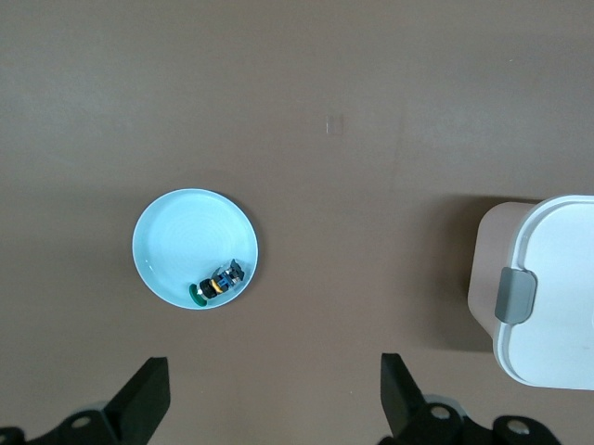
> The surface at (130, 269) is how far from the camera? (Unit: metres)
0.555 metres.
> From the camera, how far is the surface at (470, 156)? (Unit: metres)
0.523 metres.
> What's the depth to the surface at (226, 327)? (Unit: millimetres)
574 millimetres.
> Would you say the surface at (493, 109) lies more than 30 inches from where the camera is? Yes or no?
No.
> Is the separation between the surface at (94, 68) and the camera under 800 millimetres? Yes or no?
Yes.
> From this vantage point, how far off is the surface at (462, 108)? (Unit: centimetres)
51.0 centimetres.
